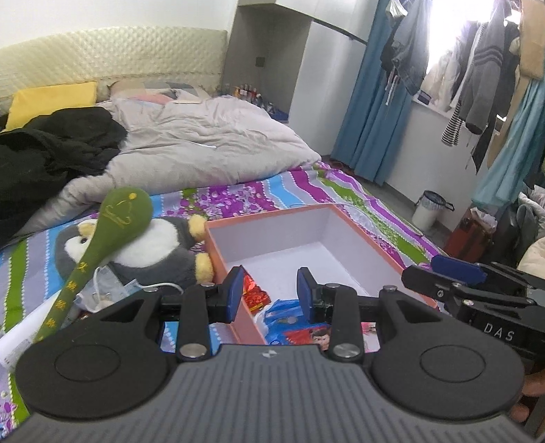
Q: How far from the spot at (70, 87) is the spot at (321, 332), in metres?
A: 1.841 metres
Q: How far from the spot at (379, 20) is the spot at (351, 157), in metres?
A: 1.419 metres
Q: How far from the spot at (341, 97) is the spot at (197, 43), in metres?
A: 1.346 metres
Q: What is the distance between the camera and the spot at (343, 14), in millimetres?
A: 1515 millimetres
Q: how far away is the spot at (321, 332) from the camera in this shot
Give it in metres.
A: 0.368 metres
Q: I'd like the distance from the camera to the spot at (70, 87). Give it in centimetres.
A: 110.0 centimetres
